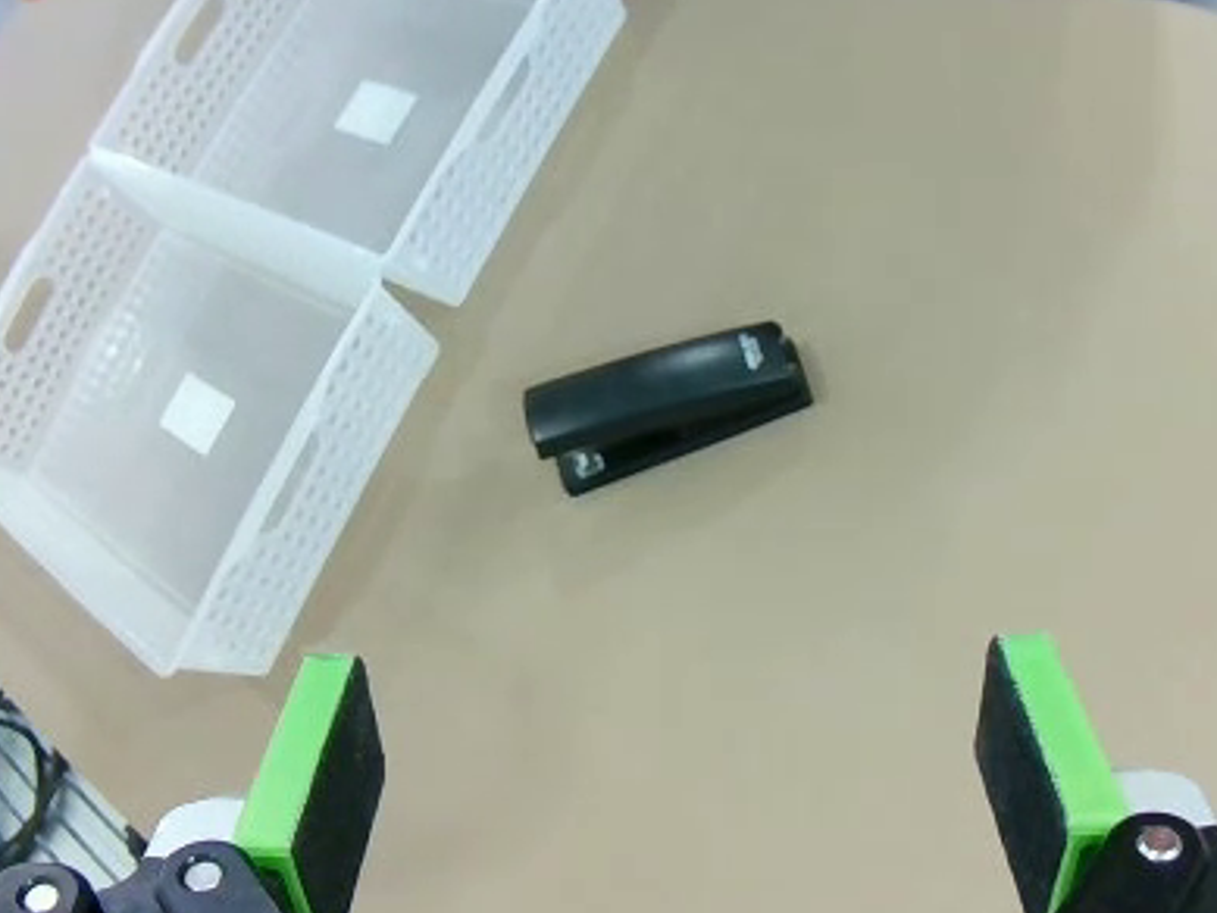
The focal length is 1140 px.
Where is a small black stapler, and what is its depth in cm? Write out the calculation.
Pixel: (614, 420)
Opposite edges: (534, 447), (799, 359)
Size in the image = √((799 - 534)² + (447 - 359)²) = 279 px
Real size ≈ 11.5 cm
Distance = focal length × real size / size in the image = 1140 × 11.5 / 279 = 47.0 cm
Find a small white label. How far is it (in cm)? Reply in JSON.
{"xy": [380, 107], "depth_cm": 65.9}
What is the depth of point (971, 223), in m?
0.49
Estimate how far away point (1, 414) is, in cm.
63.3
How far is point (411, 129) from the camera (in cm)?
64.1
